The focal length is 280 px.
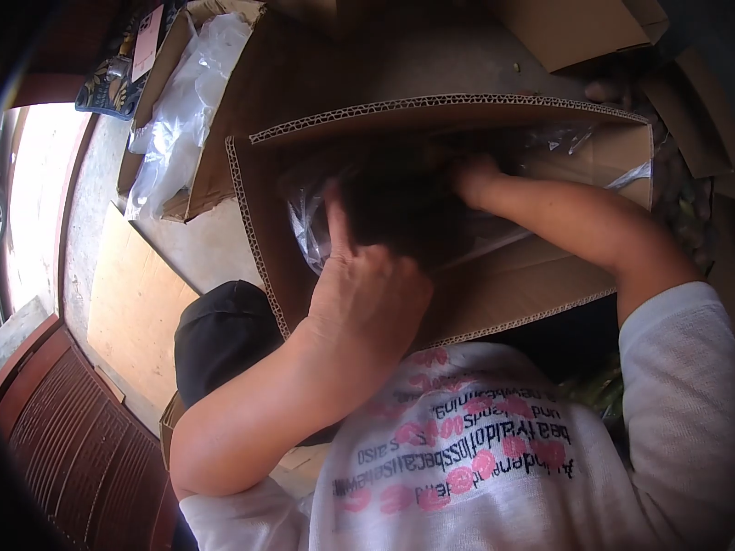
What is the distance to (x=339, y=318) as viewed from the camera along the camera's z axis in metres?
0.148

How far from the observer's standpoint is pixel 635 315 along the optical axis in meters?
0.118

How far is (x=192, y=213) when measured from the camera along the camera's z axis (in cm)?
35.7

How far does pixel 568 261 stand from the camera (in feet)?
0.922

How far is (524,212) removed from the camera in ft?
0.793

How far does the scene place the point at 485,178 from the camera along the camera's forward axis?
328mm

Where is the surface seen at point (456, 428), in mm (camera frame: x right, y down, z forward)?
(66, 121, 190)

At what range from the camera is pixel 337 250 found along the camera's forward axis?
182 mm

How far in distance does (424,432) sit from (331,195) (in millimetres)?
199

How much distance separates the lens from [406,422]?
21.3 cm

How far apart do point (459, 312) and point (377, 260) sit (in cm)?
9.6

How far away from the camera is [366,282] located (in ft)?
0.534

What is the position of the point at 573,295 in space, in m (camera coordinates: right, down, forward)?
(0.187, 0.019, 0.208)

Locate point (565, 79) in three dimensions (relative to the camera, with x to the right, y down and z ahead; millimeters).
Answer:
(483, -513, 458)
